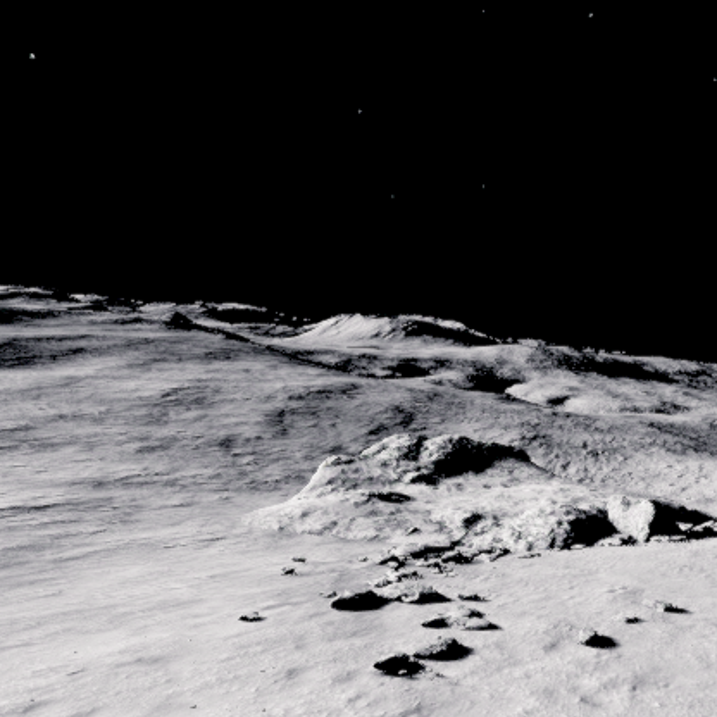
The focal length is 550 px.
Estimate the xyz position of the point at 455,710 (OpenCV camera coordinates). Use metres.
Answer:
(1.51, 5.47, 7.90)

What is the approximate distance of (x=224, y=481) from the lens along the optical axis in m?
45.4

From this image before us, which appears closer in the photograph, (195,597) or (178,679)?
(178,679)

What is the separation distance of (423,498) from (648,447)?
4746 cm

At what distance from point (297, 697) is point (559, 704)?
425 cm

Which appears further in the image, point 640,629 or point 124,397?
point 124,397

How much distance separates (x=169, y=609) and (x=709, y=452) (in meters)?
75.2

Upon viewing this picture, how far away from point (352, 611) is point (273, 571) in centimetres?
642

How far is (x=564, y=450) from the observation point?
2583 inches

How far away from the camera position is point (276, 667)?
33.6 feet

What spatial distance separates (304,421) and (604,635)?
65.4 m

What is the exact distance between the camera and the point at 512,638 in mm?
10845

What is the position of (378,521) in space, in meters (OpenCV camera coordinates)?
(1.19, 9.00, 29.07)

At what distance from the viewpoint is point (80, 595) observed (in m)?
16.8

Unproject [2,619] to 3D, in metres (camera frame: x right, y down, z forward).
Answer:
(-8.88, 6.76, 14.64)

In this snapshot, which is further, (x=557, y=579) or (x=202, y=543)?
(x=202, y=543)

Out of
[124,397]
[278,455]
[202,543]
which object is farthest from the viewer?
[124,397]

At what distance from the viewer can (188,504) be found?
36225 mm

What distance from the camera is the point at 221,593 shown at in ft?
53.9

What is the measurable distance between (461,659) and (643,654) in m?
3.49

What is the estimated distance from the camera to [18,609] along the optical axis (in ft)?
50.9

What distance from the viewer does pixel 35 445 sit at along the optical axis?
5573 cm

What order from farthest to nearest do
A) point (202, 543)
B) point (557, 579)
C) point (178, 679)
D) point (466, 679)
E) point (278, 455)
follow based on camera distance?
point (278, 455) → point (202, 543) → point (557, 579) → point (178, 679) → point (466, 679)
